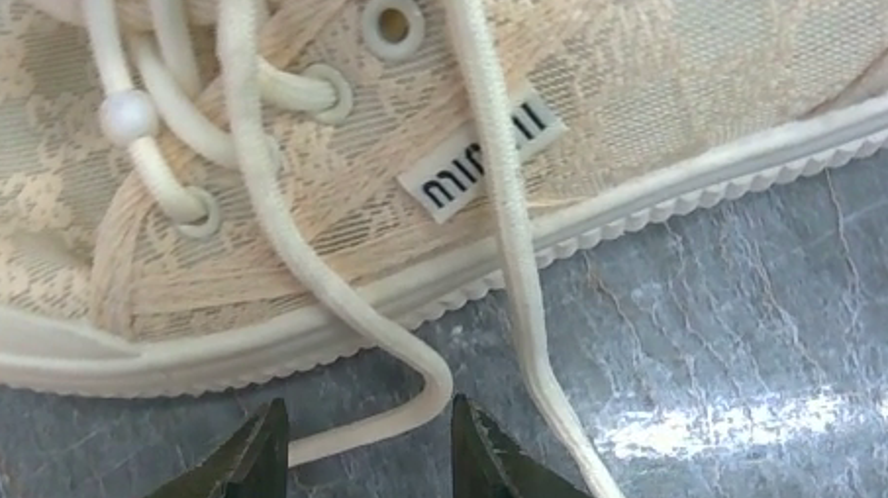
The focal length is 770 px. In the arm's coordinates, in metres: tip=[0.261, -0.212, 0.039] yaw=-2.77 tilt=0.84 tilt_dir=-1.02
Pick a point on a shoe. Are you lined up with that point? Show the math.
Shoe: at (177, 142)
Going straight down, the gripper lands at: (395, 396)
Gap right in the picture ≈ -0.027 m
Gap up in the picture ≈ 0.050 m
Picture right, in the arm's axes = (cos(yaw), sin(yaw)) = (cos(-2.77), sin(-2.77)) = (-0.932, -0.363)
Picture up, in the arm's axes = (-sin(yaw), cos(yaw)) = (0.363, -0.932)
Move = gap right × picture right + gap up × picture up = -0.027 × (-0.932, -0.363) + 0.050 × (0.363, -0.932) = (0.043, -0.037) m
Goal = tip + move = (0.261, -0.212) + (0.043, -0.037) = (0.304, -0.249) m
Distance to move = √(0.043² + (-0.037)²) = 0.057 m
Lined up (within 0.02 m)? 0.057 ≥ 0.02, so no
